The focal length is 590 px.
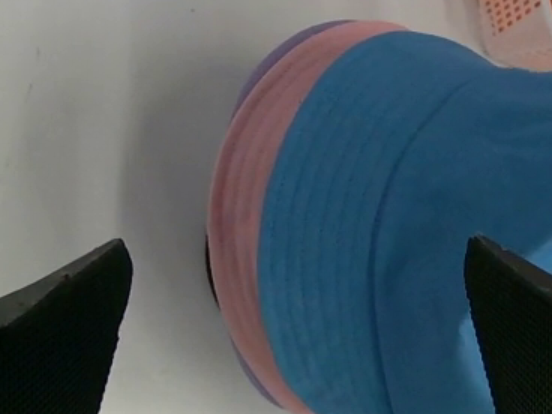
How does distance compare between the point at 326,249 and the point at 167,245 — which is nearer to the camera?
the point at 326,249

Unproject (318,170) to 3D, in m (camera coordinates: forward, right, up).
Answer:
(0.259, 0.019, 0.016)

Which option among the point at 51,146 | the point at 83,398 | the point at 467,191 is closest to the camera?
the point at 83,398

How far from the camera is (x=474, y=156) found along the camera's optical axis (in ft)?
0.742

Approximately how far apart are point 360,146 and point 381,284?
0.196 ft

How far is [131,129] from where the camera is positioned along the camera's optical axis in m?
0.394

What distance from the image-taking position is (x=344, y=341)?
25.8 cm

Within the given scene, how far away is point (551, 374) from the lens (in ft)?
0.317

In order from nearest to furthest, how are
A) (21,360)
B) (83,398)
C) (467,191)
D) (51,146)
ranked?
(21,360) → (83,398) → (467,191) → (51,146)

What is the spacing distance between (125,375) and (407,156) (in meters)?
0.222

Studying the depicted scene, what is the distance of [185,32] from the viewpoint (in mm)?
436

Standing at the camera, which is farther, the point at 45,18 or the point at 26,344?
the point at 45,18

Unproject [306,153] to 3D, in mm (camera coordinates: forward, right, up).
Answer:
(256, 14, 23)

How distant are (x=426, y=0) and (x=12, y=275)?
1.663 ft

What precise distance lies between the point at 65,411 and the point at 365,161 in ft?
0.562

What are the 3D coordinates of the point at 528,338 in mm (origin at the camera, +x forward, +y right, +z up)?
(106, 46, -24)

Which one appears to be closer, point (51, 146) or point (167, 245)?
point (51, 146)

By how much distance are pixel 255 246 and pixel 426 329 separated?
86 millimetres

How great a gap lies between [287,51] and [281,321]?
130mm

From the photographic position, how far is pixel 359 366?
25.5cm

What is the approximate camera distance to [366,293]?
0.823 ft

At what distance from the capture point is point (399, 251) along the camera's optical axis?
23.9 cm

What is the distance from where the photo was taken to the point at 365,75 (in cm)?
26.0
